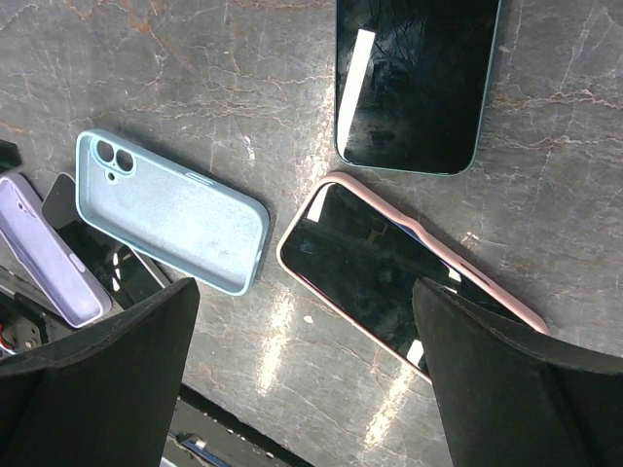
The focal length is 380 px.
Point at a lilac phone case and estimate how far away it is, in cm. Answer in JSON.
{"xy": [72, 289], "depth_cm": 37.2}
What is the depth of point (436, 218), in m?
0.204
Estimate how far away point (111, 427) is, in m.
0.085
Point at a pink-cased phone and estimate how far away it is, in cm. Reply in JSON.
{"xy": [463, 268], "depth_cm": 19.6}
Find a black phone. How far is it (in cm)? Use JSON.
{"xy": [414, 57], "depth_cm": 17.1}
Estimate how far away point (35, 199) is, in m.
0.338
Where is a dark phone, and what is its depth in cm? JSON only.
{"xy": [345, 248], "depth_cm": 22.0}
